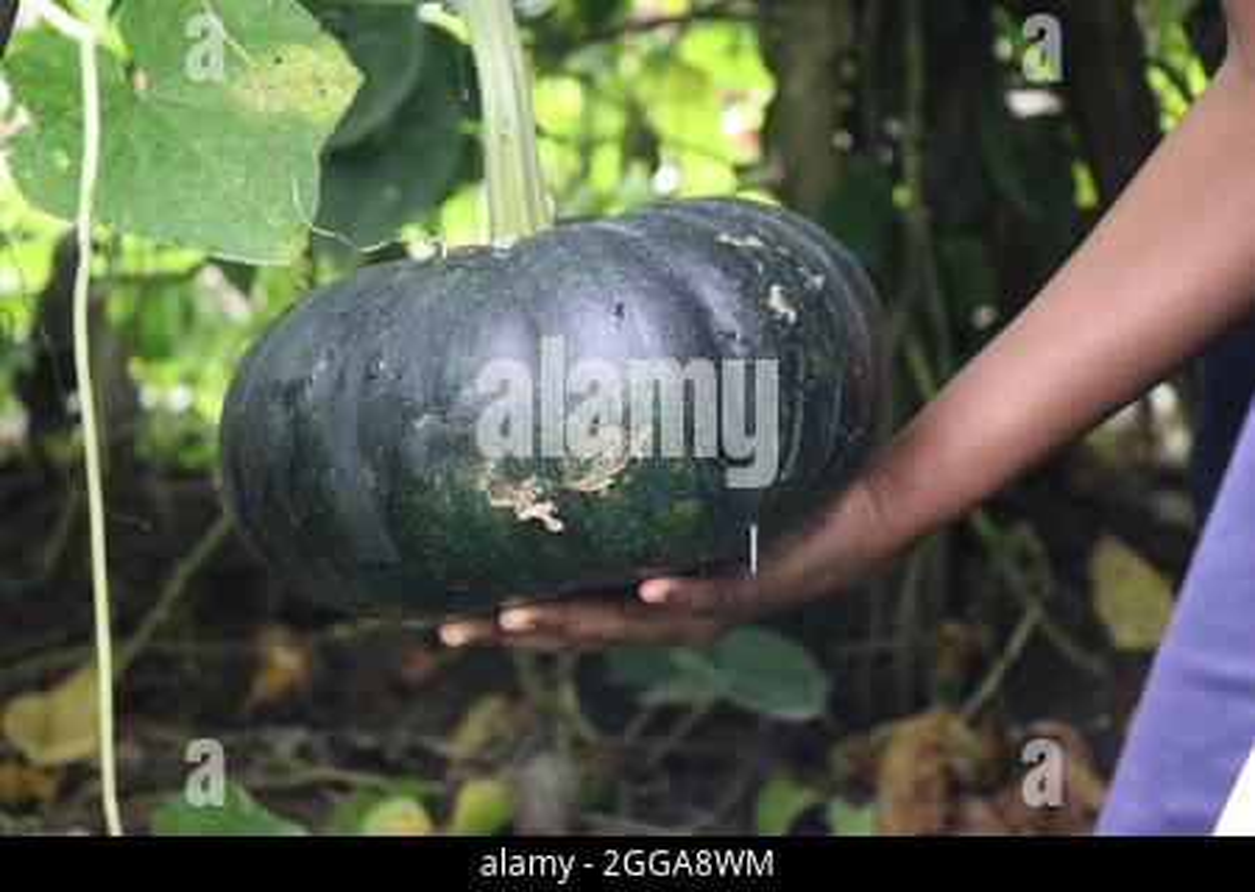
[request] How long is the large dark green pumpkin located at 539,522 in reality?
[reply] 24 cm.
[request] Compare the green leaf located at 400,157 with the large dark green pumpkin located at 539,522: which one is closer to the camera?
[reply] The large dark green pumpkin.
